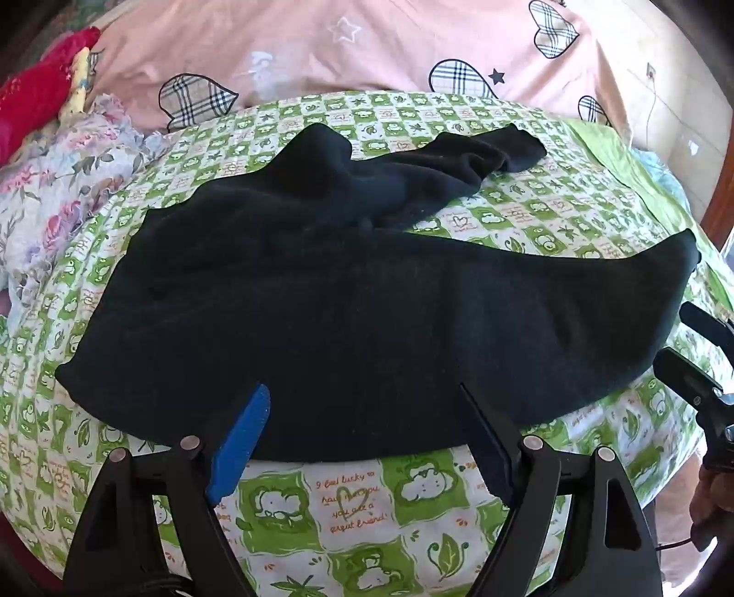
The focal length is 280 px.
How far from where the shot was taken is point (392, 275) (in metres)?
0.201

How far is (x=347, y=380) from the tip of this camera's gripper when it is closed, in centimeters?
2.9

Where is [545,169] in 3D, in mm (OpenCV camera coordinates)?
(296, -223, 342)

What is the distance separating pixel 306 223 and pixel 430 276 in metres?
0.105

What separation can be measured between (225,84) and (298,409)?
0.564 meters

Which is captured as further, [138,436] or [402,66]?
[402,66]

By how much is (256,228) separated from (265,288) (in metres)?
0.051

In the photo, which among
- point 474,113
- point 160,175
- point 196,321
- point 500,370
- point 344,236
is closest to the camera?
point 500,370

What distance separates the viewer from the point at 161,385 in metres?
0.153

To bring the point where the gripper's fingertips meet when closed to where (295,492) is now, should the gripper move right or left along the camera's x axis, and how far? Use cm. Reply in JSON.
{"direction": "left", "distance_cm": 3.4}

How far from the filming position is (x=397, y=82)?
43.2 centimetres

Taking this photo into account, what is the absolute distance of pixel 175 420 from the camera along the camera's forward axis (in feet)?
0.458

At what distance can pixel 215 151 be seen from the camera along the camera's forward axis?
1.141ft

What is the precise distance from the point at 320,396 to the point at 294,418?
0.019m

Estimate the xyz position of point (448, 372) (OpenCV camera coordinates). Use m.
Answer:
(0.052, 0.038, 0.160)

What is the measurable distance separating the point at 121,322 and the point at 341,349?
19.7 cm

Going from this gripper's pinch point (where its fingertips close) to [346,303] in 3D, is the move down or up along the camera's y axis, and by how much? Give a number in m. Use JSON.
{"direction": "up", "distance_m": 0.038}

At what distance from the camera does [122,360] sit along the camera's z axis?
0.161 meters

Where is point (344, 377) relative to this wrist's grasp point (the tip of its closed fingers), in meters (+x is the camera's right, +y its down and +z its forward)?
(-0.009, 0.005, 0.028)

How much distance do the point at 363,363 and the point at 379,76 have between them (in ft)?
1.793

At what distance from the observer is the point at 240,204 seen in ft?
0.689

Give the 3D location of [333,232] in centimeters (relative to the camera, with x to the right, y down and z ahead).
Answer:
(-2.2, -6.2, 22.4)

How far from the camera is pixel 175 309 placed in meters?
0.190

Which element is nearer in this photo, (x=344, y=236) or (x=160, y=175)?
(x=344, y=236)

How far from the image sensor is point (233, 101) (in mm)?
390

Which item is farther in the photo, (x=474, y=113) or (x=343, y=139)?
(x=474, y=113)

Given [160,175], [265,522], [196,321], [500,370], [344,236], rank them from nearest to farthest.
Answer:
1. [265,522]
2. [500,370]
3. [196,321]
4. [344,236]
5. [160,175]
